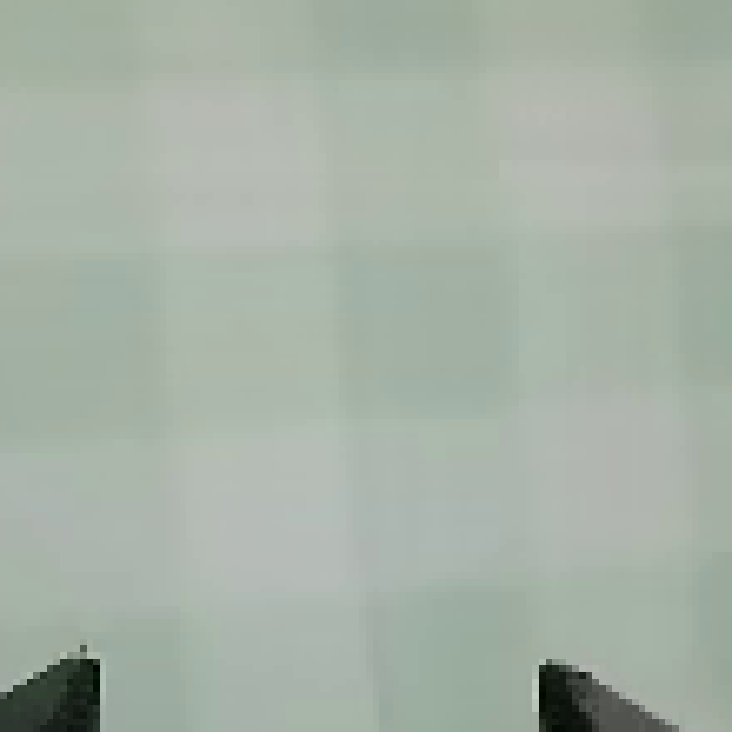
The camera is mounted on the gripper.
Between the spot at <342, 402> and the spot at <708, 549>, what's the distance, in m? Reply in plain English. Roughly 0.091 meters in a straight line.
The spot at <342, 402> — depth, in m? Reply in plain English. Its depth is about 0.351 meters.
depth of the spot at <322, 189>
Report lengths in m. Reply in plain English. Depth: 0.358 meters.
